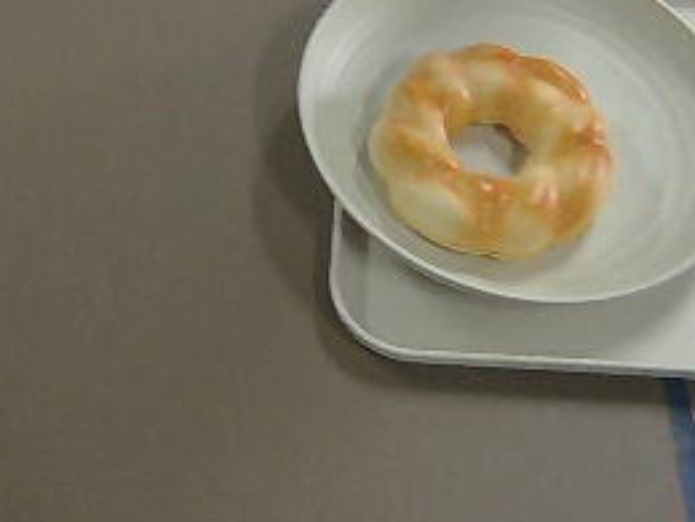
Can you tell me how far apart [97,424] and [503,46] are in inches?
9.40

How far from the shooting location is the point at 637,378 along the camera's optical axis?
510 millimetres

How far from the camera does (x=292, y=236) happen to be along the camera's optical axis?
536 millimetres

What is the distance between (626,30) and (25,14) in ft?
0.95

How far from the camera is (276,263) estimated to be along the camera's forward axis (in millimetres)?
528

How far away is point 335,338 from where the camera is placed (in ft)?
1.68

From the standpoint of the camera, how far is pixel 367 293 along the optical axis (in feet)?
1.70

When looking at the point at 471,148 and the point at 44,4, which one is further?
the point at 44,4

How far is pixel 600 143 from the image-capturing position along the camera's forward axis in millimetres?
534

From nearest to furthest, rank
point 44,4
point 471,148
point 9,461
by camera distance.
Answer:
point 9,461
point 471,148
point 44,4

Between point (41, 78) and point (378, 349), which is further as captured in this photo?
point (41, 78)

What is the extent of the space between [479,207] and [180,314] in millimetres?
130

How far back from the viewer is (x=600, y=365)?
0.50 m

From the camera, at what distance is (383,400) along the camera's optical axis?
0.50 meters

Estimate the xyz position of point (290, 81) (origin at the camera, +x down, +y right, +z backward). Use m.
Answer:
(-0.085, -0.027, -0.582)

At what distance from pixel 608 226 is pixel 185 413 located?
0.644 feet

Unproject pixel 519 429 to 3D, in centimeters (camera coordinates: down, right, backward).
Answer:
(6.5, 6.7, -49.5)

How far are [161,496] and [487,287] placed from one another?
0.482 feet

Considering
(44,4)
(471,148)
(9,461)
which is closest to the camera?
(9,461)

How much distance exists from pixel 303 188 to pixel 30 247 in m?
0.12

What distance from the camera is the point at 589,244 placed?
533mm

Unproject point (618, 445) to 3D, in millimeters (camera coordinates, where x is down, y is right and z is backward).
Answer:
(71, 105, -494)
